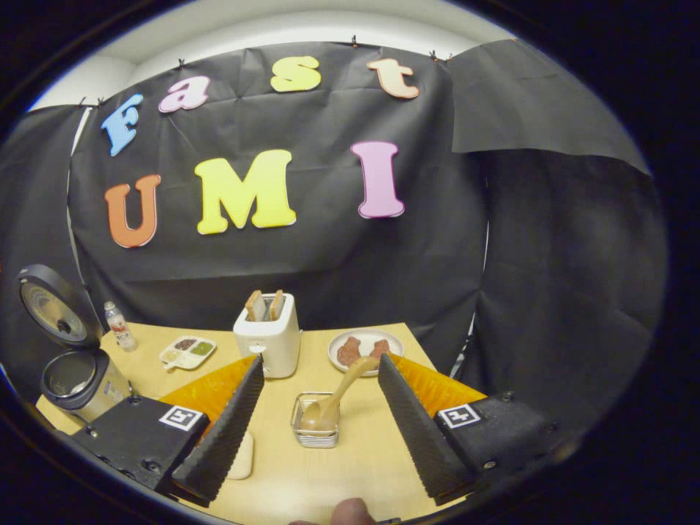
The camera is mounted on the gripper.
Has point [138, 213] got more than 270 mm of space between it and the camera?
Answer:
yes
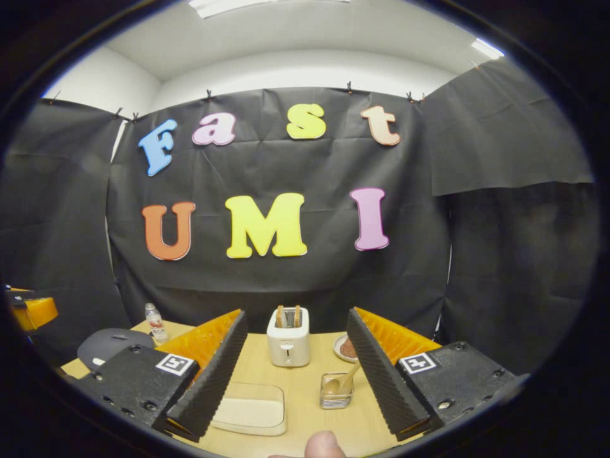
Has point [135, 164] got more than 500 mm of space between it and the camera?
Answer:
yes
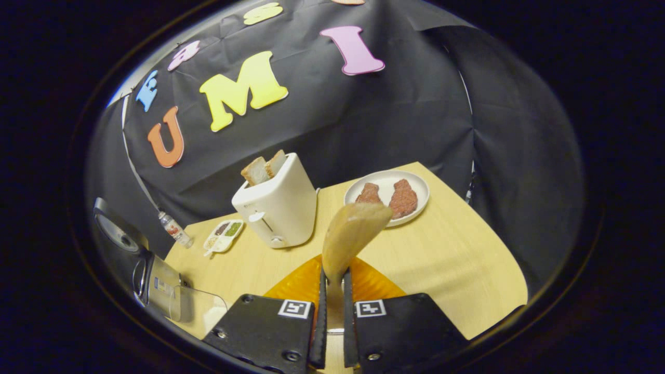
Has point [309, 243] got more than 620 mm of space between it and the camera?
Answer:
no
